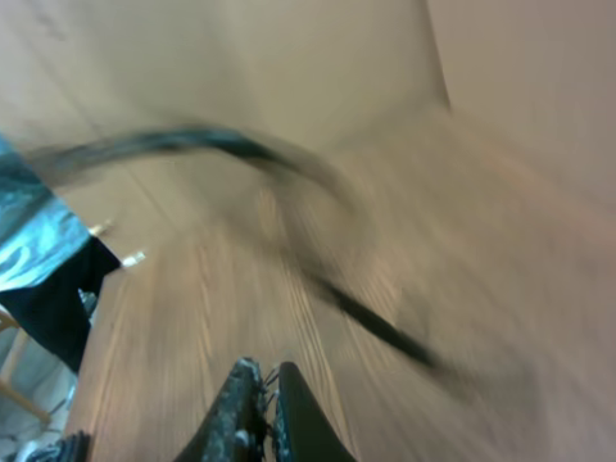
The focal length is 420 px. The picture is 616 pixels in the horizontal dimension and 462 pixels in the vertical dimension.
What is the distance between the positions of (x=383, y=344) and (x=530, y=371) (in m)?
0.149

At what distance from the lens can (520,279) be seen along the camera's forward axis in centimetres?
49.1

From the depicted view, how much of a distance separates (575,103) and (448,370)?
331 millimetres

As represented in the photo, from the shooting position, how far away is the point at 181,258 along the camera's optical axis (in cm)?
80.6

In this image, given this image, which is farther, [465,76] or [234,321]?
[465,76]

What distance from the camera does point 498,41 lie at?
575mm

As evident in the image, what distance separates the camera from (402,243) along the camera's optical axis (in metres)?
0.603

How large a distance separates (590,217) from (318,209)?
15.24 inches

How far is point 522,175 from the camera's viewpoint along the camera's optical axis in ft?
1.999

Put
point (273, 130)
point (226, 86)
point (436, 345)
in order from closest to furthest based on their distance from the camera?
1. point (436, 345)
2. point (226, 86)
3. point (273, 130)

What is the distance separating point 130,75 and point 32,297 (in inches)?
22.84

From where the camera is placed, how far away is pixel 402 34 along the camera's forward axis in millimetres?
779

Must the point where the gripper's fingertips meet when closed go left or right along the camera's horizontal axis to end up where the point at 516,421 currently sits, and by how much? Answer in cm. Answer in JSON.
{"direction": "right", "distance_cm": 19.3}

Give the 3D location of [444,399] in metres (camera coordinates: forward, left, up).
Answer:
(0.423, -0.134, -0.167)

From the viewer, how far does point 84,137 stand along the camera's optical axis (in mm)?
731

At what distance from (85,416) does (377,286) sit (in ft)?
1.548

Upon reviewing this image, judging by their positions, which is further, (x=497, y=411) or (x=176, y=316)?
(x=176, y=316)

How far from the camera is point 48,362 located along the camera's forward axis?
2012 mm

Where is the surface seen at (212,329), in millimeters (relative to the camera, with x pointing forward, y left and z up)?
(624, 146, -149)

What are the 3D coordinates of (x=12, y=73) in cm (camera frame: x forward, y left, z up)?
(64.1, 48.7, 25.9)

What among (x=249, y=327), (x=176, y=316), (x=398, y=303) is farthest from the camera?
(x=176, y=316)

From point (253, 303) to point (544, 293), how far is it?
378 mm

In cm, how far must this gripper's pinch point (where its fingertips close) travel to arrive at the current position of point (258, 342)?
49.5

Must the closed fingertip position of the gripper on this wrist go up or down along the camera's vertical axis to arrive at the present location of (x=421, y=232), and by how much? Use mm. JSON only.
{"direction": "up", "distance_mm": 32}

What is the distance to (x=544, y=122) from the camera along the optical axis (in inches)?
22.08

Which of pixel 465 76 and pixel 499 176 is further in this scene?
pixel 465 76

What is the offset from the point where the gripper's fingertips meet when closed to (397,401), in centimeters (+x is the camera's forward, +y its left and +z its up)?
(34.4, -9.9, -14.2)
